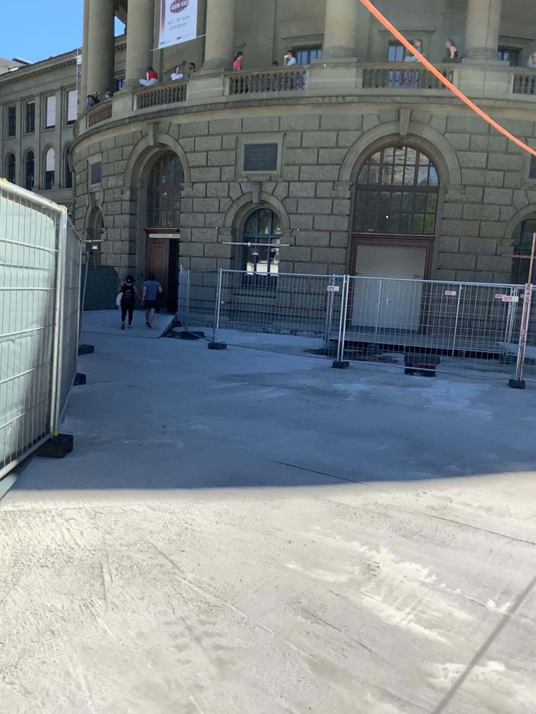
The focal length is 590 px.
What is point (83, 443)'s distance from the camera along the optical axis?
481 cm

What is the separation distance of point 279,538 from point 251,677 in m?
1.28

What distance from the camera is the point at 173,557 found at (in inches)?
124

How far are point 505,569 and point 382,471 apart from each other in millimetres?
1644

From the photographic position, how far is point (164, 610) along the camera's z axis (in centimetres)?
264

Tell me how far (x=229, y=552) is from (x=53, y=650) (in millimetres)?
1154

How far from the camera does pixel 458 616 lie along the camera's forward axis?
280 cm

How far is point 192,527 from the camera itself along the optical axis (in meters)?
3.58

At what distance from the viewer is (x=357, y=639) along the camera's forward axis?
2.56 m

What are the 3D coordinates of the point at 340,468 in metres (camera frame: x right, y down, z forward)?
(0.59, 0.94, 4.92)

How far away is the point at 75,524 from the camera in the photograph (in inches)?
137

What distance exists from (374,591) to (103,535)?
4.99ft

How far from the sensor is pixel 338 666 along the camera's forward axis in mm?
2365

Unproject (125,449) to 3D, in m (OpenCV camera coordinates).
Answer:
(-1.16, 0.76, 4.81)

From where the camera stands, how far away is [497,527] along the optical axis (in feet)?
12.9

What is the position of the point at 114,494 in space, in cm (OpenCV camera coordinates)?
(-106, 95, 405)
